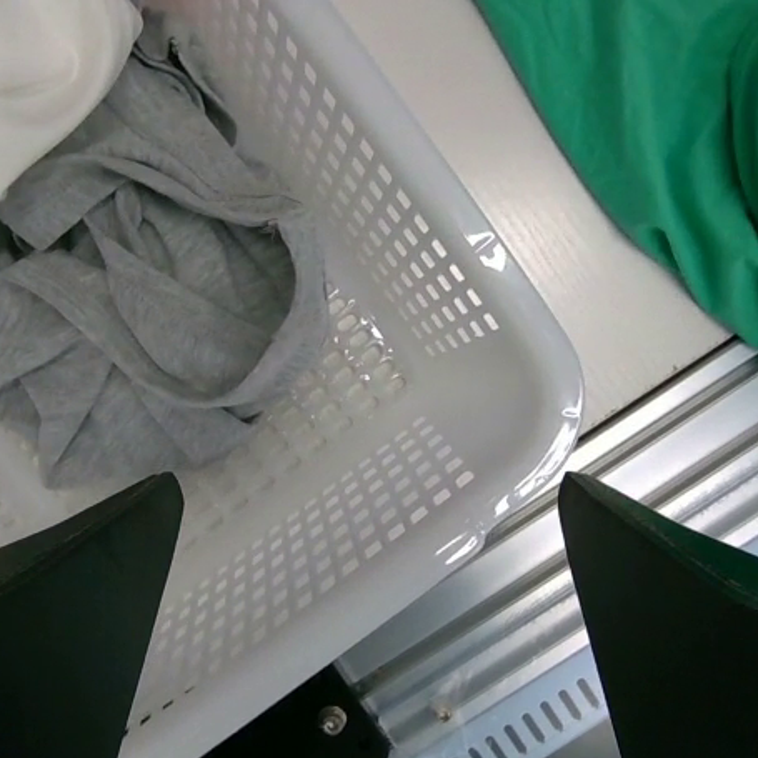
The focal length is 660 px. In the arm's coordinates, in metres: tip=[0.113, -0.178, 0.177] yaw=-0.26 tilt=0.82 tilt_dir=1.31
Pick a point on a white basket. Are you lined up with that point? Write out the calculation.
White basket: at (435, 417)
Spot straight below the gripper: (372, 422)
Error right in the picture ≈ 0.028 m
Error up in the picture ≈ 0.005 m
Picture right, in the arm's axes = (cos(yaw), sin(yaw)) = (cos(-0.26), sin(-0.26)) = (0.966, -0.257)
Picture up, in the arm's axes = (-sin(yaw), cos(yaw)) = (0.257, 0.966)
Move = error right × picture right + error up × picture up = 0.028 × (0.966, -0.257) + 0.005 × (0.257, 0.966) = (0.028, -0.002) m
Target = tip + move = (0.113, -0.178) + (0.028, -0.002) = (0.141, -0.180) m
Distance to move = √(0.028² + (-0.002)²) = 0.028 m
Lined up (within 0.02 m)? 0.028 ≥ 0.02, so no
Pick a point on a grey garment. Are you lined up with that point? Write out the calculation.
Grey garment: at (144, 300)
Spot straight below the gripper: (372, 422)
Error right in the picture ≈ -0.085 m
Error up in the picture ≈ 0.052 m
Picture right, in the arm's axes = (cos(yaw), sin(yaw)) = (cos(-0.26), sin(-0.26)) = (0.966, -0.257)
Picture up, in the arm's axes = (-sin(yaw), cos(yaw)) = (0.257, 0.966)
Move = error right × picture right + error up × picture up = -0.085 × (0.966, -0.257) + 0.052 × (0.257, 0.966) = (-0.069, 0.072) m
Target = tip + move = (0.113, -0.178) + (-0.069, 0.072) = (0.044, -0.106) m
Distance to move = √((-0.069)² + 0.072²) = 0.100 m
Lined up (within 0.02 m)? 0.100 ≥ 0.02, so no
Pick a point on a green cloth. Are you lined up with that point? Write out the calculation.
Green cloth: at (732, 129)
Spot straight below the gripper: (372, 422)
Error right in the picture ≈ 0.164 m
Error up in the picture ≈ 0.136 m
Picture right, in the arm's axes = (cos(yaw), sin(yaw)) = (cos(-0.26), sin(-0.26)) = (0.966, -0.257)
Picture up, in the arm's axes = (-sin(yaw), cos(yaw)) = (0.257, 0.966)
Move = error right × picture right + error up × picture up = 0.164 × (0.966, -0.257) + 0.136 × (0.257, 0.966) = (0.193, 0.089) m
Target = tip + move = (0.113, -0.178) + (0.193, 0.089) = (0.306, -0.089) m
Distance to move = √(0.193² + 0.089²) = 0.213 m
Lined up (within 0.02 m)? 0.213 ≥ 0.02, so no
